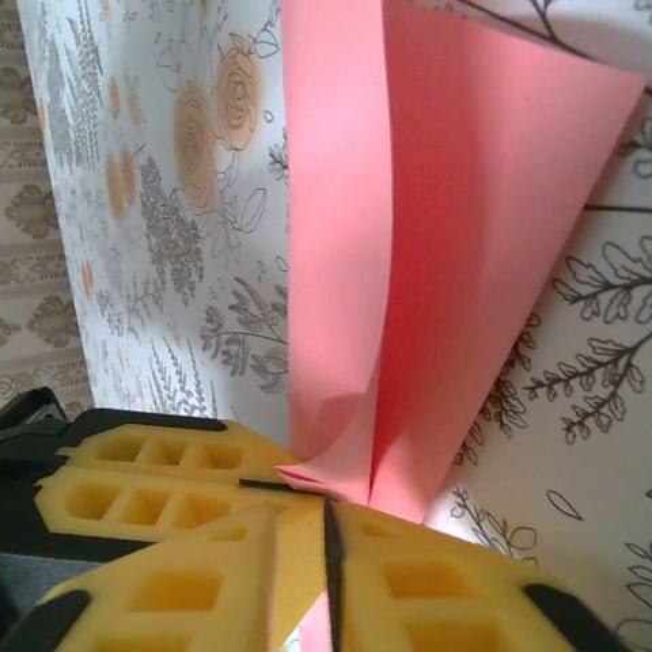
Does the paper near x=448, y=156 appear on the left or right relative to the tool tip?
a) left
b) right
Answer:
b) right
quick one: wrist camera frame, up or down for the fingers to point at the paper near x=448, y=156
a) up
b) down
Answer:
a) up
